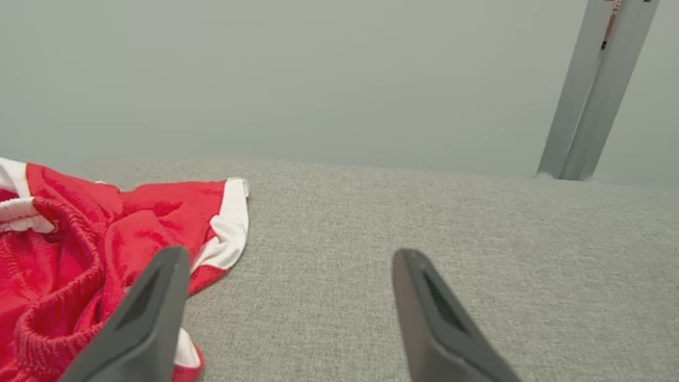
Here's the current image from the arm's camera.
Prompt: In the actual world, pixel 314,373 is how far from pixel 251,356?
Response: 30 mm.

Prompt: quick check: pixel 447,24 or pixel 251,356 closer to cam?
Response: Pixel 251,356.

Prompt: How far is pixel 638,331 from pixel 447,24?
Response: 480 mm.

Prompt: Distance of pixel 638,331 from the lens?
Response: 261 mm.

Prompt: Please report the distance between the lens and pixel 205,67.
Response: 689 mm.

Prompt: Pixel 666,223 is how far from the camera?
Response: 368 mm.

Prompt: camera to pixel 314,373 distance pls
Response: 220 mm.

